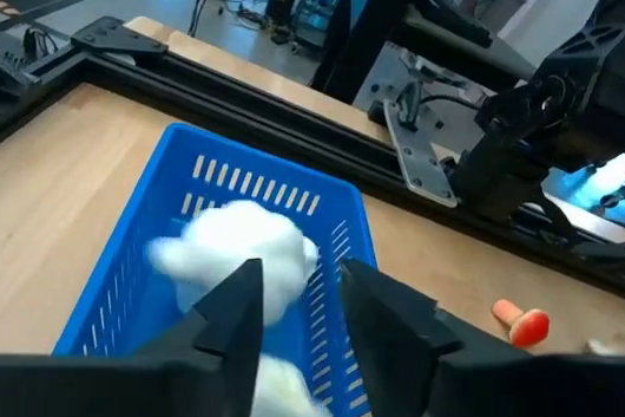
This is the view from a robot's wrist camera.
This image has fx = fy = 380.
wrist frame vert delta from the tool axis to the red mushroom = Down 10.0 cm.
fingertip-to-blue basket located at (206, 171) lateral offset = Left 4.5 cm.
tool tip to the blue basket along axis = 11.1 cm.
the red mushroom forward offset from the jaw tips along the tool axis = 11.9 cm.
